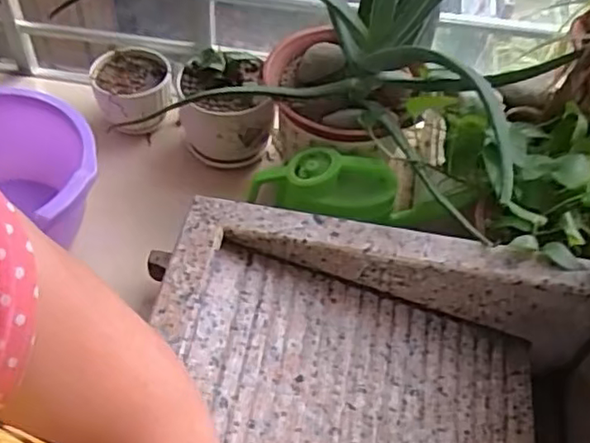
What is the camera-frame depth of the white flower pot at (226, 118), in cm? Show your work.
Opposite edges: (225, 49), (225, 169)
Real size across the view ≈ 20.6 cm
Apparent size = 169 − 49 = 120 px
Focal length ≈ 630 px
Distance from the camera = focal length × real size ÷ apparent size = 630 × 20.6 ÷ 120 = 108.2 cm
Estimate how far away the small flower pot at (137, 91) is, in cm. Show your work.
Opposite edges: (132, 46), (132, 135)
Real size across the view ≈ 16.2 cm
Apparent size = 135 − 46 = 89 px
Distance from the camera = focal length × real size ÷ apparent size = 630 × 16.2 ÷ 89 = 114.7 cm
